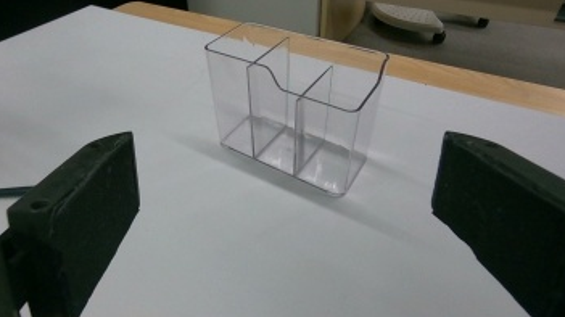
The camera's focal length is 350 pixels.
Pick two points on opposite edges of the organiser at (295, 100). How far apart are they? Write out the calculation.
Real span ≈ 11.1 cm
Opposite edges: (271, 166), (301, 36)
Span in pixels = √((301 - 271)² + (166 - 36)²) = 133 px
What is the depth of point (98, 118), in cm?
37.7
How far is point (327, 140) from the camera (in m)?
0.25
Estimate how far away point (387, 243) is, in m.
0.24
